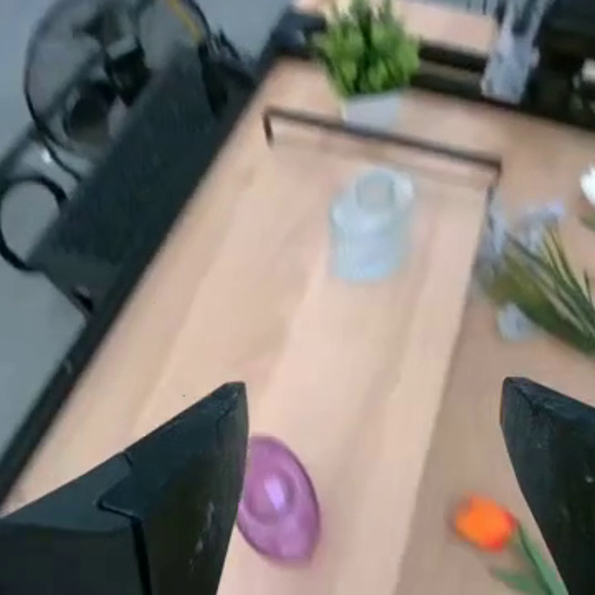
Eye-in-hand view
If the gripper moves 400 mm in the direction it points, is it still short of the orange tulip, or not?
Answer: No.
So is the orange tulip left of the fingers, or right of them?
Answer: Right.
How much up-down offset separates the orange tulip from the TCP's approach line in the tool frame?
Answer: 267 mm down.
